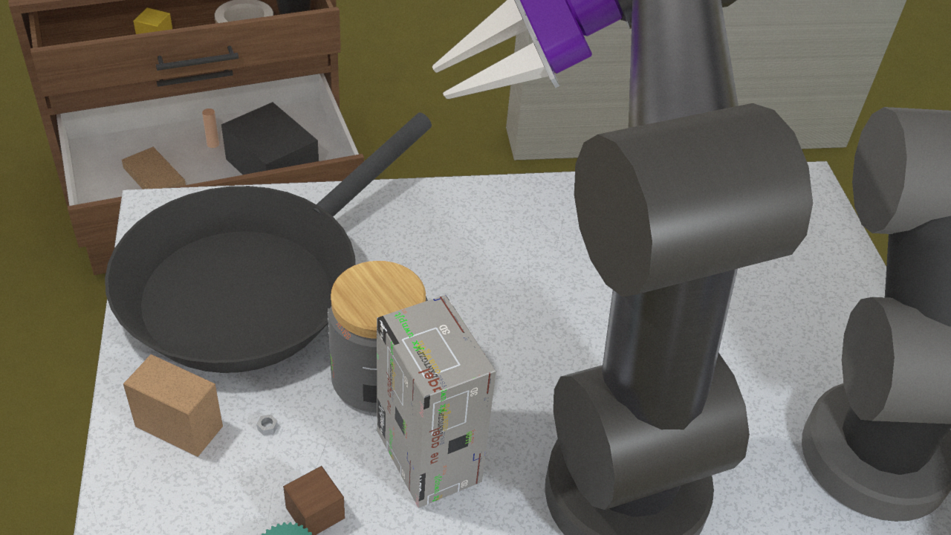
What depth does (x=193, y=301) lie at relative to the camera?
1.043 m

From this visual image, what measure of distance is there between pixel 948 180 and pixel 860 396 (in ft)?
0.627

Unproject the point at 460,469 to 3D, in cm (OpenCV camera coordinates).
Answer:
(-1.3, 17.2, 88.9)

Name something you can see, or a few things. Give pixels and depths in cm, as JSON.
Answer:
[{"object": "nut", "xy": [266, 420], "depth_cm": 94.9}, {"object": "pan", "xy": [238, 269], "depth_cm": 107.7}]

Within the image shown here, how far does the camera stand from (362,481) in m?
0.916

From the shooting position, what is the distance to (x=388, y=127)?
2626 mm

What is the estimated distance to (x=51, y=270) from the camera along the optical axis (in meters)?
2.215

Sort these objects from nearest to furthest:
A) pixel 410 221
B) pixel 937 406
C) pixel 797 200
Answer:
pixel 797 200 < pixel 937 406 < pixel 410 221

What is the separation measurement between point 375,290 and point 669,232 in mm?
342

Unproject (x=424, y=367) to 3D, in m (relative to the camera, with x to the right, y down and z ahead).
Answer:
(-0.039, 0.077, 0.808)

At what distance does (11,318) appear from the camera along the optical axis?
211.7 centimetres

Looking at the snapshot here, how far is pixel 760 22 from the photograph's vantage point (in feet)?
7.768

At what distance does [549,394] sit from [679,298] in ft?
1.030

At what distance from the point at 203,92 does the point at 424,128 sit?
1.149 metres

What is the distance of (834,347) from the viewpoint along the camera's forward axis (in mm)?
1062

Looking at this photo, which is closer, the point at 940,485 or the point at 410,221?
the point at 940,485

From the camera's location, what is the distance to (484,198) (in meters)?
1.185

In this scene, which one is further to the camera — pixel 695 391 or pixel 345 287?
pixel 345 287
